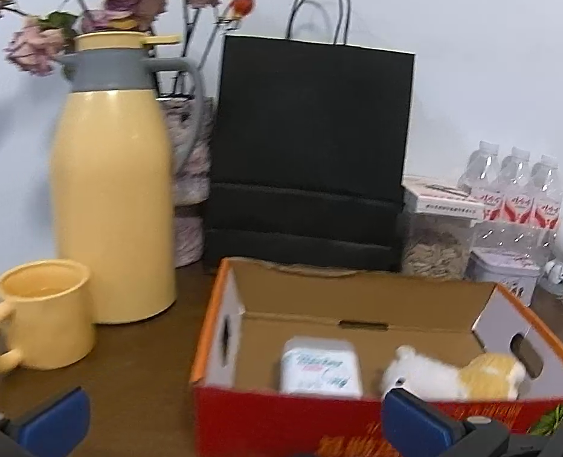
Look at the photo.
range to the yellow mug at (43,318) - 35.8 centimeters
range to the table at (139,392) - 36.4 centimeters
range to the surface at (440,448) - 9.9 centimeters
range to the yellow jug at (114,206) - 43.6 centimeters
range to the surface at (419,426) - 11.2 centimeters
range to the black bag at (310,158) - 59.4 centimeters
